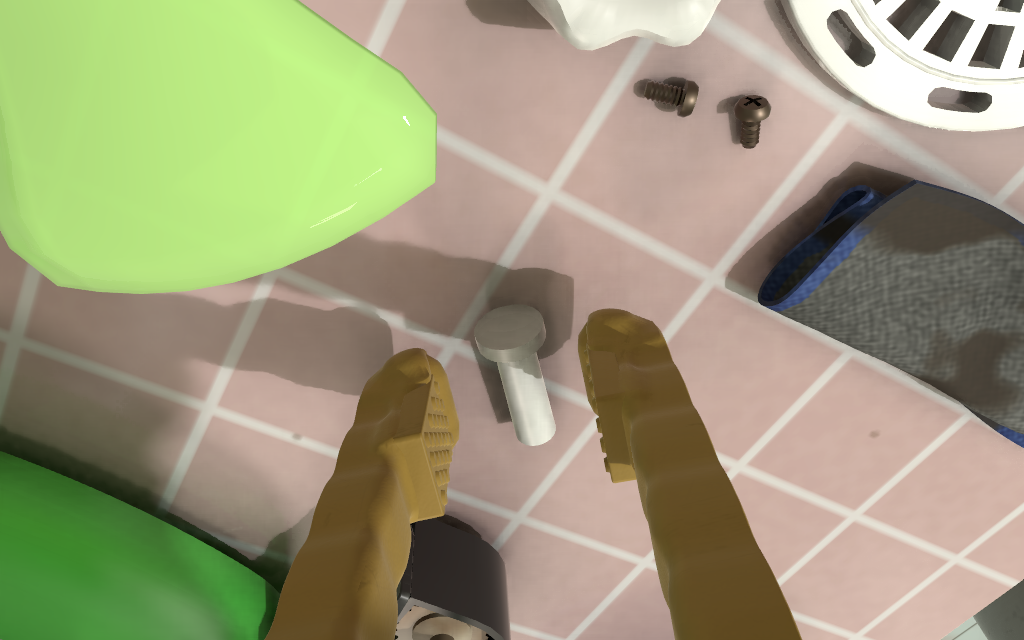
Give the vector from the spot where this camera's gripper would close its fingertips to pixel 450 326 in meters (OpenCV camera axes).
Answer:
(-0.017, -0.013, 0.017)

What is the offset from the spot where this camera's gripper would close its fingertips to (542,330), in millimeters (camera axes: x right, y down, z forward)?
(6, -12, 6)

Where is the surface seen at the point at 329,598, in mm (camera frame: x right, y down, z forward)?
(-24, 37, 99)

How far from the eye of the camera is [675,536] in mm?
95

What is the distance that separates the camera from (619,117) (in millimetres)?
163

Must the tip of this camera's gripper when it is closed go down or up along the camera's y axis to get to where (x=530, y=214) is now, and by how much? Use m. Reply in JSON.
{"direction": "up", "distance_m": 0.039}

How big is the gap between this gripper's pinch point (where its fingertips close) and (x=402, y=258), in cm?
4.1

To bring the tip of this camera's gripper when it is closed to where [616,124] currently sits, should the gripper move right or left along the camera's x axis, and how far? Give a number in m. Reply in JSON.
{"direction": "right", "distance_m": 0.021}

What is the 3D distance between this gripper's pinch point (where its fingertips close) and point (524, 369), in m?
0.011

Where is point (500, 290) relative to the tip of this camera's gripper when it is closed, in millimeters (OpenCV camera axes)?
(-4, -22, 12)

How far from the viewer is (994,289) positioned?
0.179m

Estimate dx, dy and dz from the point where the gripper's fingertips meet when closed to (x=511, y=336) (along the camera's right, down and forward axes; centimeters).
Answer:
(-0.1, -1.1, 0.4)

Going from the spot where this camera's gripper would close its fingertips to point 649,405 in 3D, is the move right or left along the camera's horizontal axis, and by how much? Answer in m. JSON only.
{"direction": "right", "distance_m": 0.023}

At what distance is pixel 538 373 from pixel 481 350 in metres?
0.017

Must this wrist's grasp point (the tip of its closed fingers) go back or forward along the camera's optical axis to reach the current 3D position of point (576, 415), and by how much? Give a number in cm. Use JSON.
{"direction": "forward", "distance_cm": 3.6}

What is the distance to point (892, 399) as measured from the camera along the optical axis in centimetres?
21.2

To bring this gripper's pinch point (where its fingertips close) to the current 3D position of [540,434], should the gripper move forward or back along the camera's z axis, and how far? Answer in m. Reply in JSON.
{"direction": "forward", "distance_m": 0.024}

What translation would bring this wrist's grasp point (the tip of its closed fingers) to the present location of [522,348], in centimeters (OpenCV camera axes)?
(0.1, -0.8, 0.2)

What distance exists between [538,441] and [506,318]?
1.46 inches
